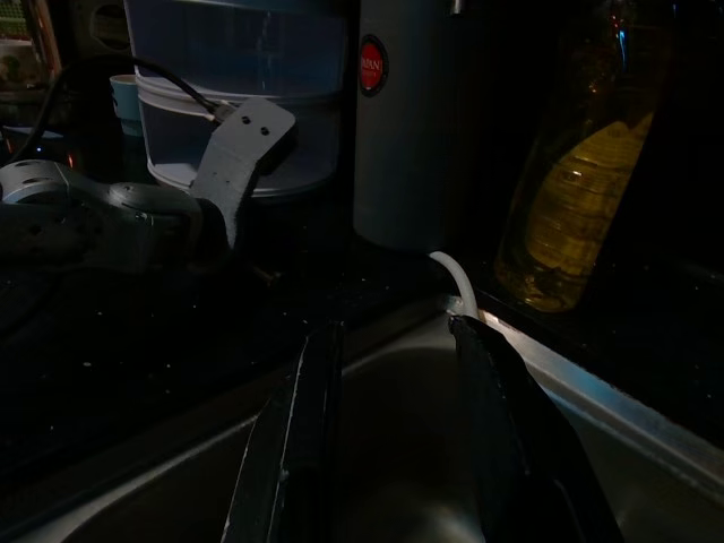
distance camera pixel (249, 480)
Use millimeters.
That's 65 mm.
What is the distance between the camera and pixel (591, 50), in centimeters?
Pixel (591, 50) sits about 30.7 cm away.
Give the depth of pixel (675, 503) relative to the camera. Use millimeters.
295 mm, roughly.
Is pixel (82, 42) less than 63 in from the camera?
yes
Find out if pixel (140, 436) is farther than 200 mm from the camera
yes
